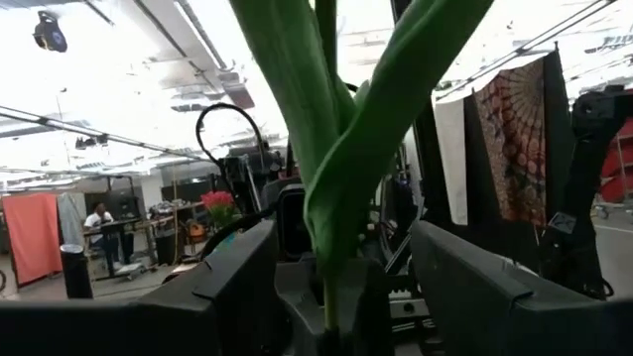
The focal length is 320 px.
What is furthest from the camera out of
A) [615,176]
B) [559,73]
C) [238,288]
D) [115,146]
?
[115,146]

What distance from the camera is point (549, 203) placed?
2.396 m

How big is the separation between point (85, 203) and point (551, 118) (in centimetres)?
593.1

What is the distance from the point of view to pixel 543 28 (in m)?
3.901

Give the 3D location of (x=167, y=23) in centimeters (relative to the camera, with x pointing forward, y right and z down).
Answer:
(347.4, -161.5, -167.5)

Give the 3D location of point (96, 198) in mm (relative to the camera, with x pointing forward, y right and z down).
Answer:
(4962, -3411, 324)

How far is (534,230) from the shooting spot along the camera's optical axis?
2.597 metres

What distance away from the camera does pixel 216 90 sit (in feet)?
15.857

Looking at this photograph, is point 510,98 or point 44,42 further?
point 44,42

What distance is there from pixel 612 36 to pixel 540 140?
2.927 m

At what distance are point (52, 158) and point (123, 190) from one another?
1.031 m

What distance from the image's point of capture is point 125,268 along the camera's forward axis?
4.954 metres

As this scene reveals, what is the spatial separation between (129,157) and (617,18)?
274.09 inches

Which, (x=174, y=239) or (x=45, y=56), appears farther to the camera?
(x=174, y=239)

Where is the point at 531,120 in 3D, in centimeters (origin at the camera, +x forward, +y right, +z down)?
(244.3, 165.3, -44.3)

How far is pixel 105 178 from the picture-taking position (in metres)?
5.041

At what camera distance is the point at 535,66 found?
7.762 feet

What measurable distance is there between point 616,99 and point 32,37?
14.583 ft

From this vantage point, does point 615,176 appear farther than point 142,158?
No

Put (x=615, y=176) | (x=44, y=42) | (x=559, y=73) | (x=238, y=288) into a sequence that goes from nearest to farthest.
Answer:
(x=238, y=288)
(x=559, y=73)
(x=44, y=42)
(x=615, y=176)

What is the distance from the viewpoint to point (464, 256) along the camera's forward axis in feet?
0.252

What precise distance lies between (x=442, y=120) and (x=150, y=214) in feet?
14.905

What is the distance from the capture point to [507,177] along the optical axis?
2.767m
